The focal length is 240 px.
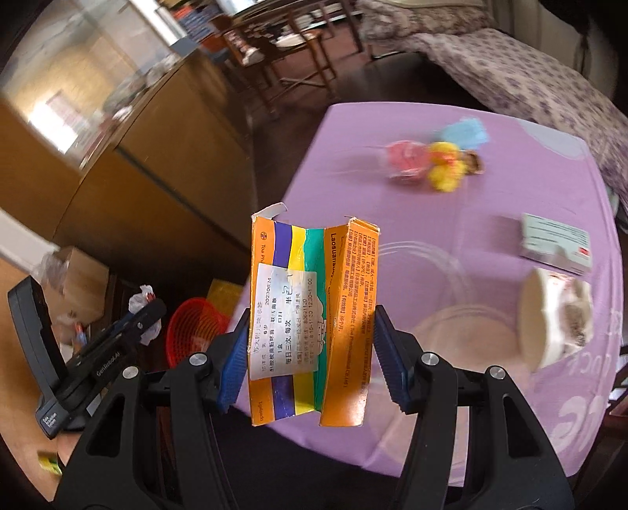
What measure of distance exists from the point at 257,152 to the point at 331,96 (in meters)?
0.540

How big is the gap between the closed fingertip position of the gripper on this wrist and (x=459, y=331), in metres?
0.142

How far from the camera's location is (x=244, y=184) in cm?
97.3

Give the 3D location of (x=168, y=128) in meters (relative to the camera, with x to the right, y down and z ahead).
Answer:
(-0.423, -0.357, 0.538)

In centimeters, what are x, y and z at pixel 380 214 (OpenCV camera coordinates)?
(7.3, -4.1, 25.8)

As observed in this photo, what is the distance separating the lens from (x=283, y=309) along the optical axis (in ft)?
0.364

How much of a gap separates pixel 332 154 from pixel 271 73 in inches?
72.36

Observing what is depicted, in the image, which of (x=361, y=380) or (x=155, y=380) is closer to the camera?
(x=155, y=380)

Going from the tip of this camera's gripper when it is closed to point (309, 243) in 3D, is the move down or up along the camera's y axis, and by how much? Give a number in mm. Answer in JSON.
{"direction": "up", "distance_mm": 41}

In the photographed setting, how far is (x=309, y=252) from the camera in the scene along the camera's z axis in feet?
0.399

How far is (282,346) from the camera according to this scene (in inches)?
4.18

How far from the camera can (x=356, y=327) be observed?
0.359 ft

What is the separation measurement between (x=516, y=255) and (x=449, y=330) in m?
0.106

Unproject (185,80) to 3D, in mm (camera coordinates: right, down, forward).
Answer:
(-520, -690, 684)

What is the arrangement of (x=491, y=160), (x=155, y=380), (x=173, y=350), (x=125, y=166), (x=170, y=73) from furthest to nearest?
(x=170, y=73)
(x=173, y=350)
(x=125, y=166)
(x=491, y=160)
(x=155, y=380)

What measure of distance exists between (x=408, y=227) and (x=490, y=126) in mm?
225

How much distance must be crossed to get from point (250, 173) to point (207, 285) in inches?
22.06

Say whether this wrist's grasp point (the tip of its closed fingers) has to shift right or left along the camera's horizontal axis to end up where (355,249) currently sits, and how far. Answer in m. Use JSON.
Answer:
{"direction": "right", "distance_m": 0.018}

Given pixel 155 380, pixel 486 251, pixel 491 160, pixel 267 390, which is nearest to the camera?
pixel 155 380

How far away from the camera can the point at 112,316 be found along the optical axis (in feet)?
1.788

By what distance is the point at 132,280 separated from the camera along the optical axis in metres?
0.752

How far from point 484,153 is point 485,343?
0.762ft

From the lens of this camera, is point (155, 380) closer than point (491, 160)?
Yes

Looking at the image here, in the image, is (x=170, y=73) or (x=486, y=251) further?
(x=170, y=73)

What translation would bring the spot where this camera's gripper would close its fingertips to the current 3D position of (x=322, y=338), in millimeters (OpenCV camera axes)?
(2, 7, -14)

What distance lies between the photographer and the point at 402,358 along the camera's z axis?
77 millimetres

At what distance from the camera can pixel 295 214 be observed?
0.996 ft
